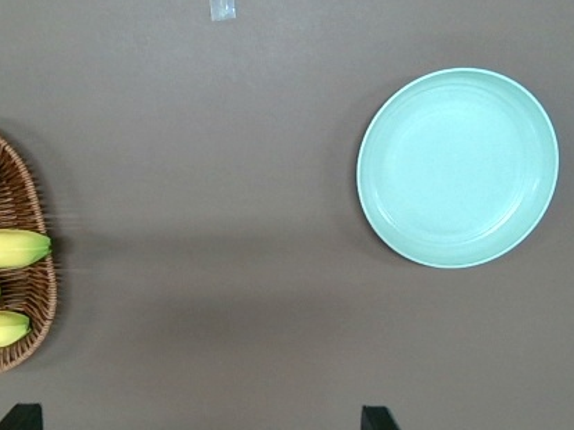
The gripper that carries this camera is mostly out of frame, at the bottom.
1. Do we move right or left to line up with the brown woven basket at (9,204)?
Left.
2. How far is the brown woven basket from where the picture was taken?
~54.1 centimetres.
3. Say whether I should move up or down, in my camera's view, to point at the brown woven basket.
Up.
